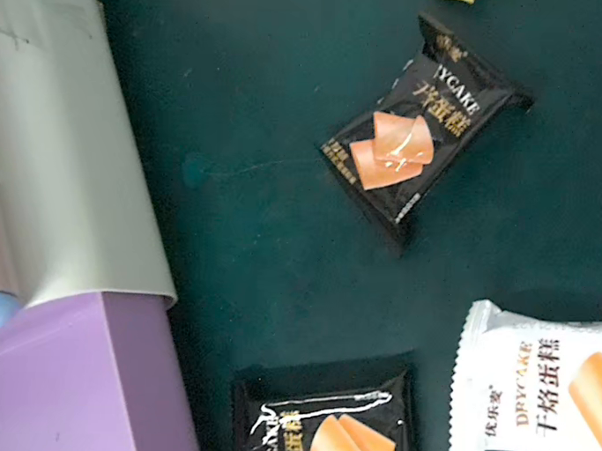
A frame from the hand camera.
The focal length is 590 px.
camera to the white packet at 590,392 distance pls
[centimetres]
Somewhere near 19 centimetres.
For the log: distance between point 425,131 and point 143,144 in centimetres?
Roughly 14 centimetres in a straight line.
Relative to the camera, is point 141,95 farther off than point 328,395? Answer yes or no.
Yes.
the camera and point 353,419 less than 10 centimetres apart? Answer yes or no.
No.
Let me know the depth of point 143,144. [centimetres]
29 centimetres from the camera.
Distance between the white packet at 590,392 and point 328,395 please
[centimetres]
My estimate is 9 centimetres.
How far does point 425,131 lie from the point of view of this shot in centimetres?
About 22 centimetres.
